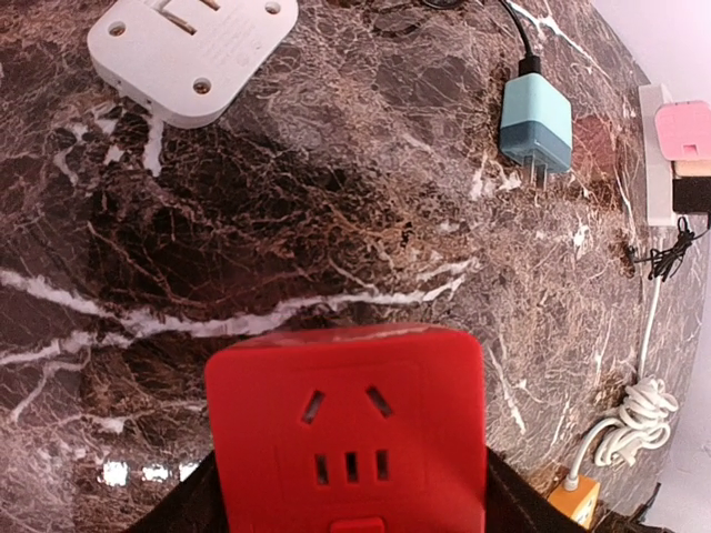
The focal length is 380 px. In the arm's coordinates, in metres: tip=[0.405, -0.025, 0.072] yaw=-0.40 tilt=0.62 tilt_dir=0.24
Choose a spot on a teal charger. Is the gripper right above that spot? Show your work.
Teal charger: pixel (537, 116)
Going straight down, the gripper lands at: (355, 470)
Error right in the picture: about 0.124 m
Error up in the picture: about 0.124 m
Picture right, in the arm's axes = (cos(yaw), sin(yaw)) = (cos(-0.40), sin(-0.40)) = (0.921, -0.389)
Picture up, in the arm's axes = (-sin(yaw), cos(yaw)) = (0.389, 0.921)
Move = error right * picture right + error up * picture up = 0.124 * (0.921, -0.389) + 0.124 * (0.389, 0.921) = (0.162, 0.066) m
Target = tip + move = (0.405, -0.025) + (0.162, 0.066) = (0.567, 0.041) m
Length of the move = sqrt(0.162^2 + 0.066^2) = 0.175 m
Lined up (within 0.02 m)? 0.175 >= 0.02, so no
